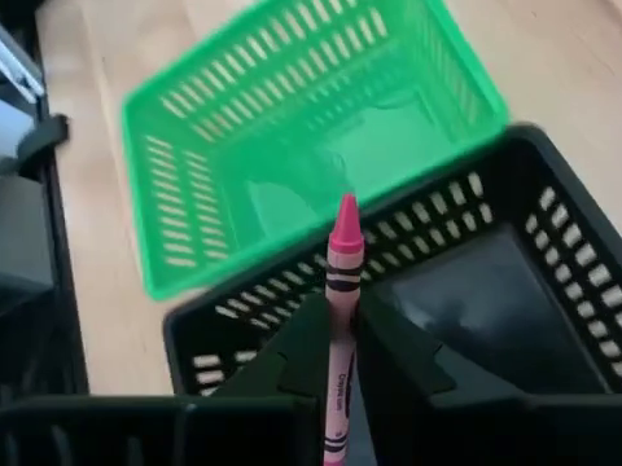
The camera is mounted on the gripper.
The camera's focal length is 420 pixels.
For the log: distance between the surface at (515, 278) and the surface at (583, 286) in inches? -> 1.3 inches
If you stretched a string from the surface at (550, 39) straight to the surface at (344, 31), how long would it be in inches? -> 3.6 inches
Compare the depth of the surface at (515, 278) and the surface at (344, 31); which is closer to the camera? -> the surface at (515, 278)
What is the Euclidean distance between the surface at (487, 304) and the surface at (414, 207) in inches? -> 2.1 inches
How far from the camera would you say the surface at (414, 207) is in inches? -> 5.9 inches
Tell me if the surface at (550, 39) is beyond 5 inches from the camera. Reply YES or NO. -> YES
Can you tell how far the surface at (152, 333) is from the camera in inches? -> 9.5 inches
